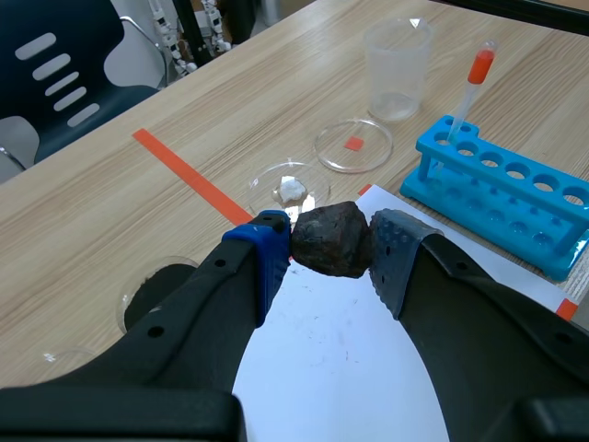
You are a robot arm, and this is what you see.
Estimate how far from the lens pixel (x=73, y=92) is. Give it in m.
Close to 1.07 metres.
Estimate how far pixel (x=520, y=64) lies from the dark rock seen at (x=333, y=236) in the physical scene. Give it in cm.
52 centimetres
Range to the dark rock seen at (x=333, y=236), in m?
That's 0.13 metres.
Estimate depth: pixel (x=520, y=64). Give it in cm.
Roughly 49 centimetres.
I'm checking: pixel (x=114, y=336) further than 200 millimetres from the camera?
yes
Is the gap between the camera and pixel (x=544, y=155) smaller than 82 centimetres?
yes
